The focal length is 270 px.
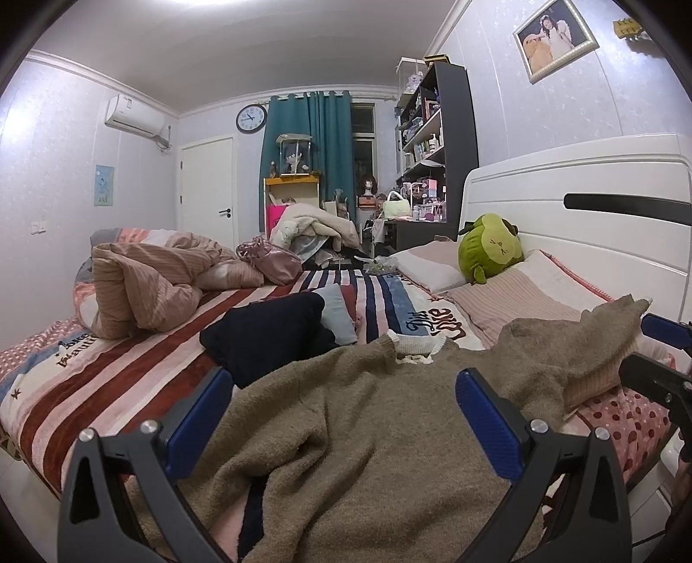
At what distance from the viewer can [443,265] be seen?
1078 millimetres

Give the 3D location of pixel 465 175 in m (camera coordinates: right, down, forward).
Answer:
(0.808, -0.779, 1.518)

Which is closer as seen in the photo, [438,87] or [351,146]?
[438,87]

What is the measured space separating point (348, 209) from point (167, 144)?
2.648 meters

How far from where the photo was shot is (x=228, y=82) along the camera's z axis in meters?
2.216

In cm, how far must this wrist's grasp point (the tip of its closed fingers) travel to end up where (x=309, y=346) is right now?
37.8

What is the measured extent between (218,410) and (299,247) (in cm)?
195.2

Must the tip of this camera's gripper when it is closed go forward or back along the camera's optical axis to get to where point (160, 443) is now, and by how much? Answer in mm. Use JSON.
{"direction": "back", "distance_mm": 70}

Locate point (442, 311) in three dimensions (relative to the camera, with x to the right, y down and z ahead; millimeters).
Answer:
(317, 61, 815)

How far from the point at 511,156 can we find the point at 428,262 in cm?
81.0

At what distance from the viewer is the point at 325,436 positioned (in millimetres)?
290

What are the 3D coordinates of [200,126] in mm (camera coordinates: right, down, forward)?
(-1972, -2287, 2734)

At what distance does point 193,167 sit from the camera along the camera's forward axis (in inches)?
113.76

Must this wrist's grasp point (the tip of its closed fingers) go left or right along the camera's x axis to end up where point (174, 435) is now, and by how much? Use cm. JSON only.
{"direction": "left", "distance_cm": 5.6}

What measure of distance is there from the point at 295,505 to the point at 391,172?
3.377 metres

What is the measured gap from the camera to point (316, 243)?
2.004 meters

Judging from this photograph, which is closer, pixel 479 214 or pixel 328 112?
pixel 479 214

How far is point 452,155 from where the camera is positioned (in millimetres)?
1479

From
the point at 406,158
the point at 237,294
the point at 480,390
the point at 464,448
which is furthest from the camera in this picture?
the point at 406,158

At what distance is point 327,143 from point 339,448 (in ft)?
10.507

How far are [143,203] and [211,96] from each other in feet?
5.421

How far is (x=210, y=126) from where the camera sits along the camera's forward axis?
275.3cm

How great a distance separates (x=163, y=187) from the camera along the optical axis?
105.74 inches

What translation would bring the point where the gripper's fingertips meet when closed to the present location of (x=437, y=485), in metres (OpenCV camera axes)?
(0.092, 0.156, 0.070)

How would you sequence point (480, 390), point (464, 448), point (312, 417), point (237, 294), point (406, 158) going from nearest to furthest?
point (480, 390), point (464, 448), point (312, 417), point (237, 294), point (406, 158)

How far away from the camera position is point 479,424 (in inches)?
3.37

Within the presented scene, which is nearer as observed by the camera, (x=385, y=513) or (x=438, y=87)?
(x=385, y=513)
